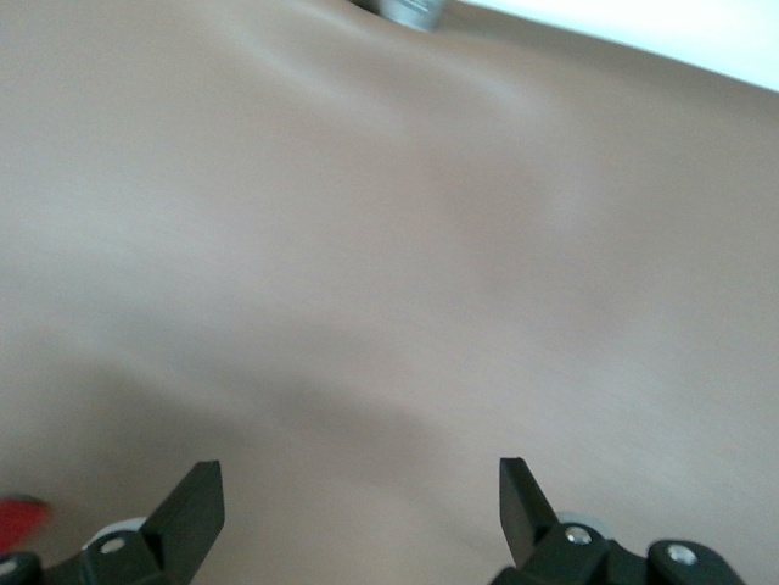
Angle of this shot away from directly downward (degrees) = 11
